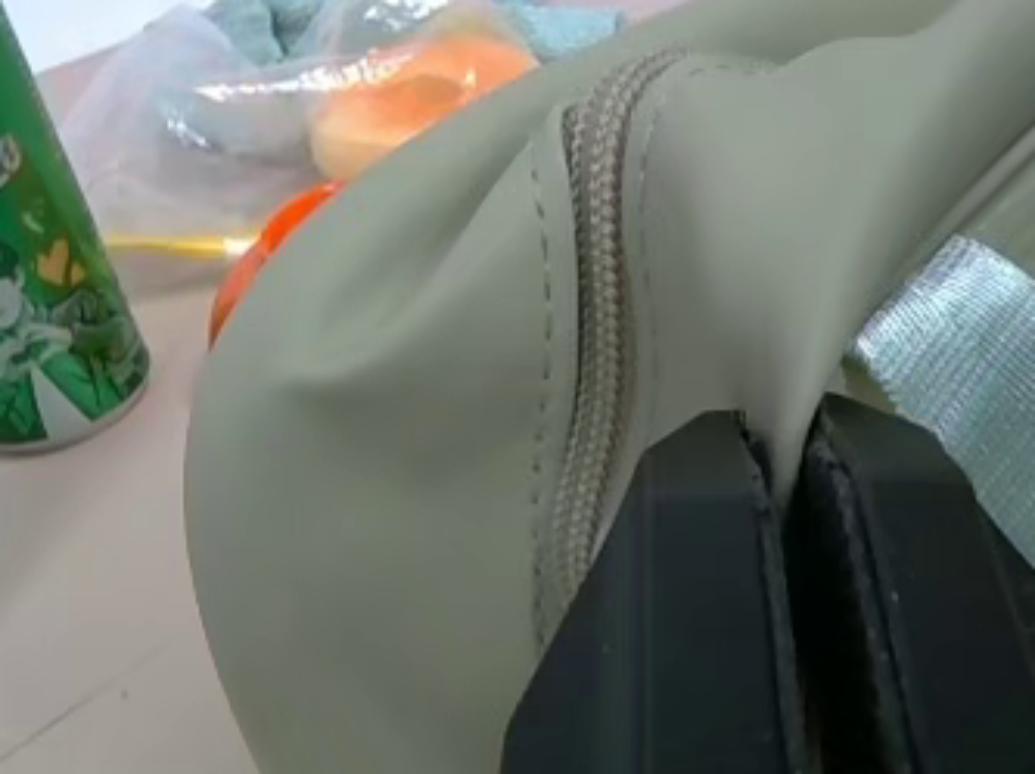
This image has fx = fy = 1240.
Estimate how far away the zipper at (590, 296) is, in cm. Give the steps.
True size ≈ 5.2 cm
Edge pixels: (546, 581), (628, 62)
Size in pixels = sqrt((628 - 546)^2 + (581 - 62)^2) = 525 px
Distance = focal length * true size / size in pixels = 1240 * 5.2 / 525 = 12.3 cm
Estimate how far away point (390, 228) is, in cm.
13.2
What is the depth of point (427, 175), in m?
0.134
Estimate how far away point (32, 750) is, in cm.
26.0
